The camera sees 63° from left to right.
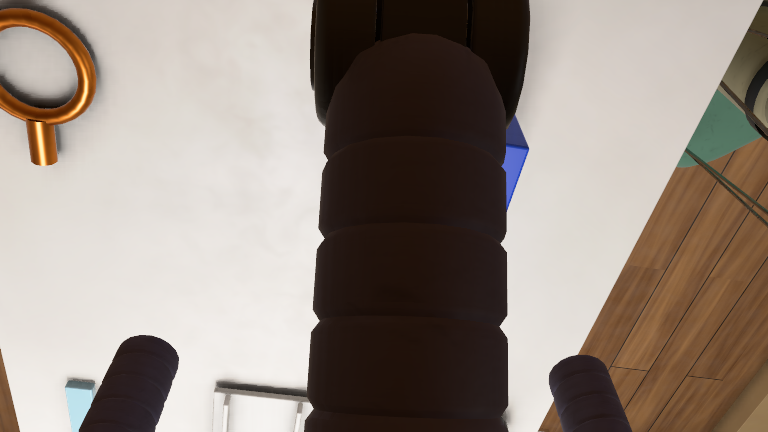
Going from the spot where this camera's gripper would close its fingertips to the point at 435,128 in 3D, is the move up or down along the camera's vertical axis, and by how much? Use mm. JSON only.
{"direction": "up", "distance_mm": 16}

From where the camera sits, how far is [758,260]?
1754mm

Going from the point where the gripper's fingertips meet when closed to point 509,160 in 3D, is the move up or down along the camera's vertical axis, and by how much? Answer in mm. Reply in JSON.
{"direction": "up", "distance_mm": 44}

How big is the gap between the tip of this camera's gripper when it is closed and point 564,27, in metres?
0.342

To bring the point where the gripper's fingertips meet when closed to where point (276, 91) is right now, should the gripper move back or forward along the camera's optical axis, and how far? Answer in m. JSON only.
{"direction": "forward", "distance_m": 0.312}

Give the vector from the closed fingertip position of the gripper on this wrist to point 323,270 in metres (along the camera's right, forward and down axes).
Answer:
(-0.002, -0.088, -0.007)

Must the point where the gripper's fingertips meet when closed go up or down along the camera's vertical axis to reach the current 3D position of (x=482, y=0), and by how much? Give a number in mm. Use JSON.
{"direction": "up", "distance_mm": 26}

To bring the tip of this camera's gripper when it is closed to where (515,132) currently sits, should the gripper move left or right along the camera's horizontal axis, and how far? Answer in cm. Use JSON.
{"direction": "right", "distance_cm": 8.4}

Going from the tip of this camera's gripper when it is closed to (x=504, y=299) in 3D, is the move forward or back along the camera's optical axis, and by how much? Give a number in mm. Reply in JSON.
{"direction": "back", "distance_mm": 88}

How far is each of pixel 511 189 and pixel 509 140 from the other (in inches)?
1.27

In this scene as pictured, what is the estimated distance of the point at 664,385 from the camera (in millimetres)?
2056

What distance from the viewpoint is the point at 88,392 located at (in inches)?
24.04

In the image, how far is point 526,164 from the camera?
1.573 feet

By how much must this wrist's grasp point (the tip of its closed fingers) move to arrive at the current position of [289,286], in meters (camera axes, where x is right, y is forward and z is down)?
(-0.081, 0.417, 0.052)

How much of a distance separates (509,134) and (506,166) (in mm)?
20

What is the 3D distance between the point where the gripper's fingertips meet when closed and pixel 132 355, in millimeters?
56

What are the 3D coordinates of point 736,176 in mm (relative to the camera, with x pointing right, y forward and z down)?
(900, 1594, -101)

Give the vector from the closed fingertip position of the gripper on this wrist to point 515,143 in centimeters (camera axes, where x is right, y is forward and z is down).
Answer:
(8.1, 24.4, -5.4)

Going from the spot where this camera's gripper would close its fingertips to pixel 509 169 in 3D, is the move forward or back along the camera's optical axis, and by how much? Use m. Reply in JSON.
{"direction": "forward", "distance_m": 0.251}
